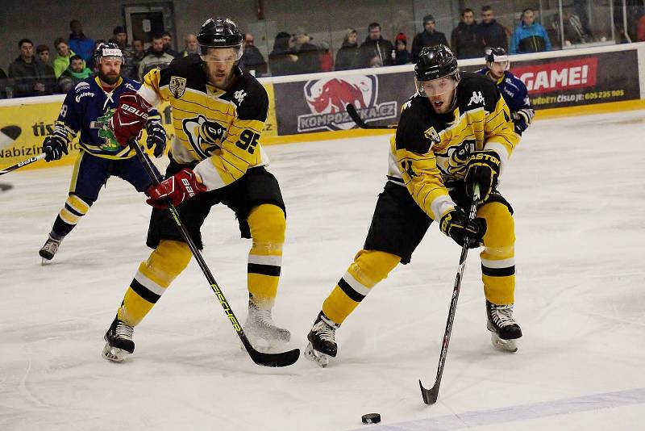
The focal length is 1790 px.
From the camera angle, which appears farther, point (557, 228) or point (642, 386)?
point (557, 228)

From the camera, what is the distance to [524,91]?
11.0 meters

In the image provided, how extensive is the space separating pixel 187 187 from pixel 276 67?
13.9m

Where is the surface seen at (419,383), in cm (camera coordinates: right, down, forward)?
(27, 46, 491)

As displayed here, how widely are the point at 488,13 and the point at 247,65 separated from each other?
3145 mm

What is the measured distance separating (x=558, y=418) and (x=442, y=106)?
1.26 metres

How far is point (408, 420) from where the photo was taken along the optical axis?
460 centimetres

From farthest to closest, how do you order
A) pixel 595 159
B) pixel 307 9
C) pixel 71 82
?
pixel 307 9, pixel 71 82, pixel 595 159

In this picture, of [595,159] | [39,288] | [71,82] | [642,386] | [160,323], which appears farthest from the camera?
[71,82]

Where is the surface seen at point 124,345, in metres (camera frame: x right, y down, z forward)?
(-0.65, 0.42, 5.84)

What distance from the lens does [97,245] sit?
10078 mm

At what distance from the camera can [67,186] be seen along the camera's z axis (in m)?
14.6

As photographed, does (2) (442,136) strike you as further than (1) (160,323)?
No

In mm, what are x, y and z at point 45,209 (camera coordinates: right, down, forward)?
(-1960, -43, 12656)

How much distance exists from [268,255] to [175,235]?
324 millimetres

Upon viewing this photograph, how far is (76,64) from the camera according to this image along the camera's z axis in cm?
1828

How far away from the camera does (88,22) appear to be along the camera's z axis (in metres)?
22.7

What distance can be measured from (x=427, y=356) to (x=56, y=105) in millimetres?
12152

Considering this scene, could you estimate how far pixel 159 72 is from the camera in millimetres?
6047

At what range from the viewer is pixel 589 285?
7055 mm

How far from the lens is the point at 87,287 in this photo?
8.16 meters

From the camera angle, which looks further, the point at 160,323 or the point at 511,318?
the point at 160,323

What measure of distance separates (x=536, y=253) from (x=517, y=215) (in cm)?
174
